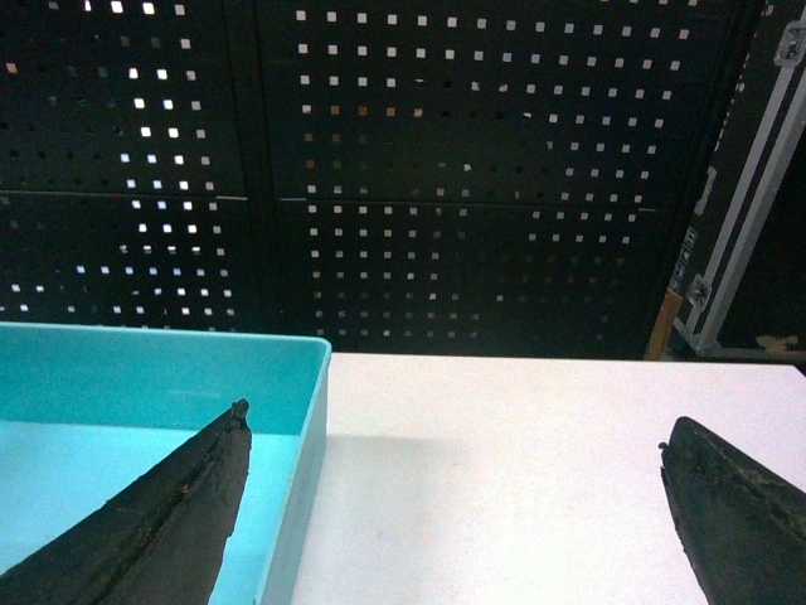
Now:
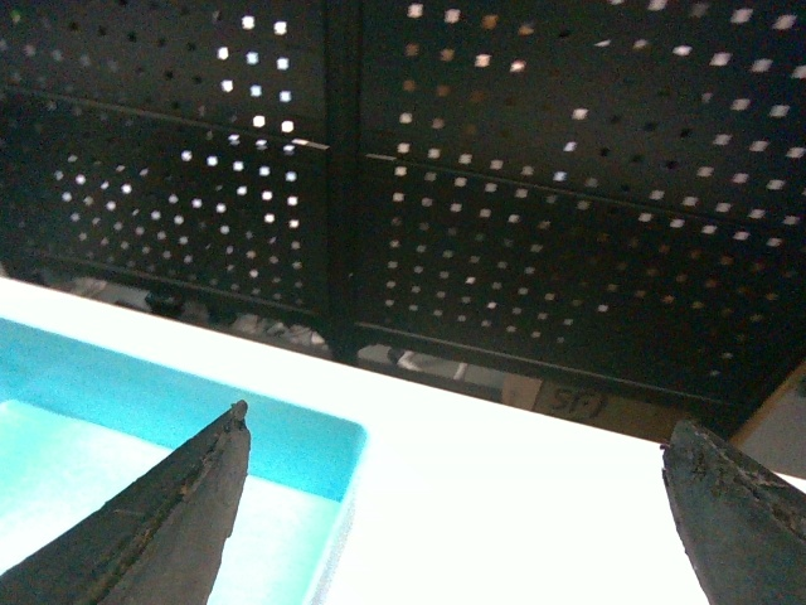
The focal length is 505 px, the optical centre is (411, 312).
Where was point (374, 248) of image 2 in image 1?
[300, 282]
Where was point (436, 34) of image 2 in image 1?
[324, 95]
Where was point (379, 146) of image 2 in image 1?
[291, 190]
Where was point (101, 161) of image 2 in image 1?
[30, 246]
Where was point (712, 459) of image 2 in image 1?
on the gripper
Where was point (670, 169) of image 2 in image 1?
[520, 173]
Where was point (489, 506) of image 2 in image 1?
[431, 421]
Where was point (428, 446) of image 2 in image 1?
[375, 393]
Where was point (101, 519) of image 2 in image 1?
on the gripper
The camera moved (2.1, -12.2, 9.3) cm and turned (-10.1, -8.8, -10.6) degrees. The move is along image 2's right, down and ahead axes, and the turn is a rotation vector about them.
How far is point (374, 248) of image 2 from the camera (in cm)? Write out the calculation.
Same point in image 1: (300, 282)
Lens distortion: small
Without the rotation = (300, 282) rotated by (10.1, 8.8, 10.6) degrees = (393, 180)
Disparity in y = 180 - 248 = -68 px
Pixels from centre = 180 - 312 = -132 px
Depth = (focal length · move down - pixels from centre · move ahead) / disparity = (505 · (-12.2) - (-132) · 9.3) / (-68) = (-6161 - (-1227.6)) / (-68) = -4933.4 / (-68) = 72.5 cm
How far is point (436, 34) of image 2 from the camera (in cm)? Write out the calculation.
Same point in image 1: (324, 95)
Lens distortion: small
Without the rotation = (324, 95) rotated by (10.1, 8.8, 10.6) degrees = (451, -24)
Disparity in y = -24 - 34 = -58 px
Pixels from centre = -24 - 312 = -336 px
Depth = (focal length · move down - pixels from centre · move ahead) / disparity = (505 · (-12.2) - (-336) · 9.3) / (-58) = (-6161 - (-3124.8)) / (-58) = -3036.2 / (-58) = 52.3 cm
